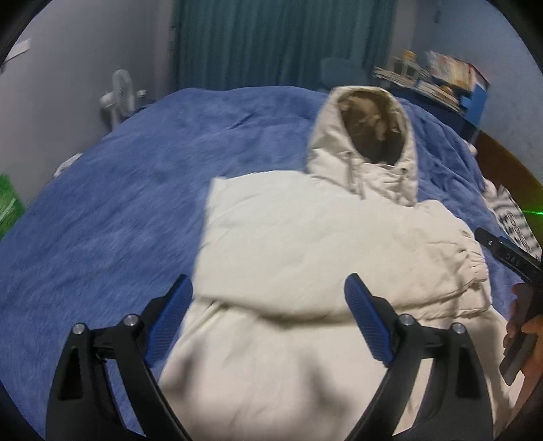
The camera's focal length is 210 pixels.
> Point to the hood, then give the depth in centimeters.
[370, 136], 44.7 centimetres
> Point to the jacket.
[305, 258]
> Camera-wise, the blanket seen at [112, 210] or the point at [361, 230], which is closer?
the point at [361, 230]
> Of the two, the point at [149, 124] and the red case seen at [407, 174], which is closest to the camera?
I don't see a red case.
